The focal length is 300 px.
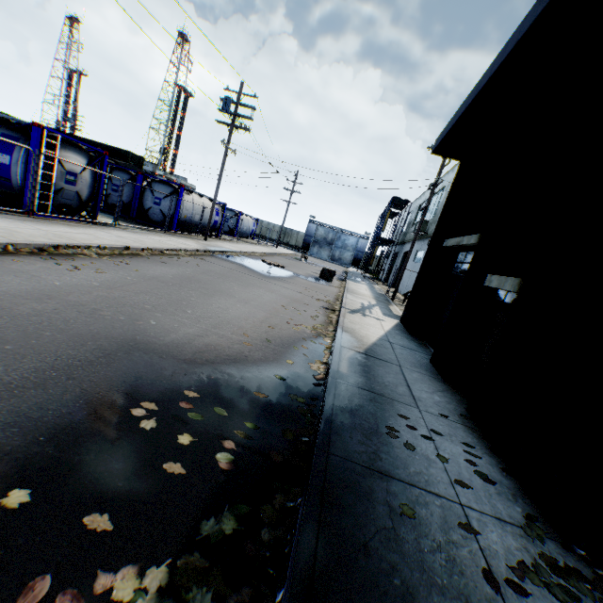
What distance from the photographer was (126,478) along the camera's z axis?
2.34 metres

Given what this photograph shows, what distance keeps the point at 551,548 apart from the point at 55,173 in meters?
15.3

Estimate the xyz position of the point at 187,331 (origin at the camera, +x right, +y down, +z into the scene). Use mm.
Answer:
(-2054, 533, 5410)

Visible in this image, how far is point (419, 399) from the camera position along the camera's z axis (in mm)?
5039

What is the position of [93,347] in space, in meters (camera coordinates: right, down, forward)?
(-2.75, 0.60, 3.99)

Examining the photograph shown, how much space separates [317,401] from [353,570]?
7.92 ft

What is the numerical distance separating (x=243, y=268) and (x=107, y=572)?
13.7 metres

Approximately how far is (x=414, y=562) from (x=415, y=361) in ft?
17.8

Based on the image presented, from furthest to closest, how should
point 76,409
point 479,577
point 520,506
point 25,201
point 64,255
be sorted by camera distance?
1. point 25,201
2. point 64,255
3. point 520,506
4. point 76,409
5. point 479,577

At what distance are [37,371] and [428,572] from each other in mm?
4023

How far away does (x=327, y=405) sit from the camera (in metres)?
3.94

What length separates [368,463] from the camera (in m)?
3.07

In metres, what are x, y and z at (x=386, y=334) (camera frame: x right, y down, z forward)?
(2.57, 1.01, 9.09)

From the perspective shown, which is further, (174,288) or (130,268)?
(130,268)

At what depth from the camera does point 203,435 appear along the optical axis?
3.03 m

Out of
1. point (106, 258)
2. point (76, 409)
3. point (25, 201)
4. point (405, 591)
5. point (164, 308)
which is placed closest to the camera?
point (405, 591)

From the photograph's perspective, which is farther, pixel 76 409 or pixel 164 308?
pixel 164 308

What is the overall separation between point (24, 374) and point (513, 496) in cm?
531

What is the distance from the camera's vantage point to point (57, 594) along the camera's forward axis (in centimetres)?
159

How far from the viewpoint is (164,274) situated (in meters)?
8.89

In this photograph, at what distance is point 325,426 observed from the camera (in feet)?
11.4

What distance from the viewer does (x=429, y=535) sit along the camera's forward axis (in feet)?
7.95

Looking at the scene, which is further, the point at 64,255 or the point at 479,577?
the point at 64,255
